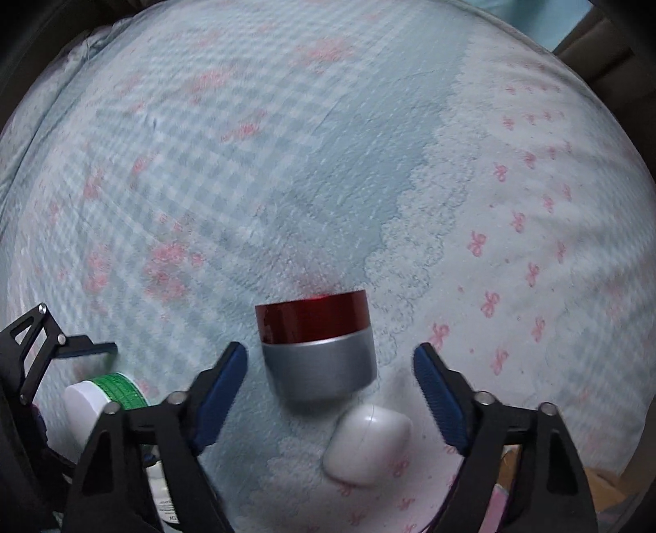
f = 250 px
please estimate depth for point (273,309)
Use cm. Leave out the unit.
9.4
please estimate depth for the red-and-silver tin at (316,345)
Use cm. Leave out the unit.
8.8
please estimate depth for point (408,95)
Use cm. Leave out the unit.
13.5
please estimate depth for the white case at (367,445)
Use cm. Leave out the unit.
11.7
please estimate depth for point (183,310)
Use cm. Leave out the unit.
13.4
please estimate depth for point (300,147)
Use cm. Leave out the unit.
13.6
